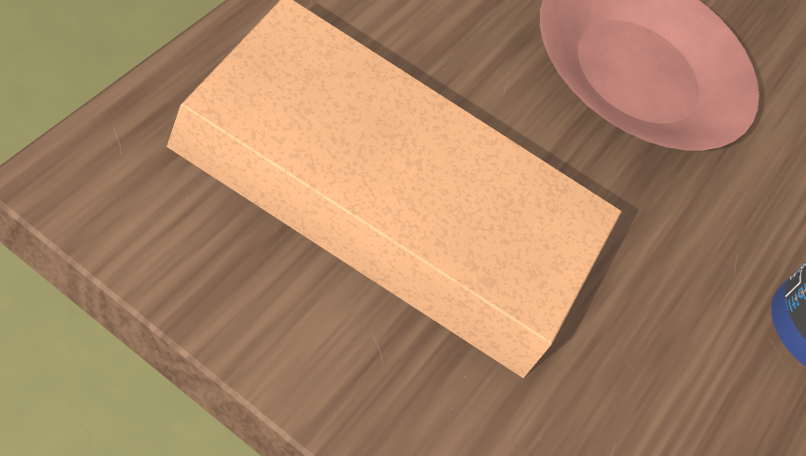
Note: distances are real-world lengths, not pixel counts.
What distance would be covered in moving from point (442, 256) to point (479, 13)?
0.23 meters

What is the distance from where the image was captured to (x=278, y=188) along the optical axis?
2.233 ft

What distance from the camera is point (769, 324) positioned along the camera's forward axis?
0.77 metres

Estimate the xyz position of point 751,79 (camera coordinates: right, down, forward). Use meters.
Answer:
(0.222, -0.095, 0.864)

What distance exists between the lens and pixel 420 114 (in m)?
0.72

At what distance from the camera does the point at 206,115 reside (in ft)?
2.21

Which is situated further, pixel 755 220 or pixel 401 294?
pixel 755 220

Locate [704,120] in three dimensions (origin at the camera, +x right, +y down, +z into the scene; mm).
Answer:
(187, -67, 842)

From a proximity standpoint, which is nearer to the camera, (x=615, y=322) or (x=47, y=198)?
(x=47, y=198)

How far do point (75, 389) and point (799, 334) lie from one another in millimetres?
990

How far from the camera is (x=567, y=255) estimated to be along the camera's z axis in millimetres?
702

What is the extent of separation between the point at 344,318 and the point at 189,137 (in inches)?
4.75

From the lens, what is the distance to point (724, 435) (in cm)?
71.5

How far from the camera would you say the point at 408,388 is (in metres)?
0.67

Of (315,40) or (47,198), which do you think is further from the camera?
(315,40)

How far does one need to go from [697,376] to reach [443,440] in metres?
0.16

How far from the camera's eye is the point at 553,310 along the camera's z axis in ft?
2.22
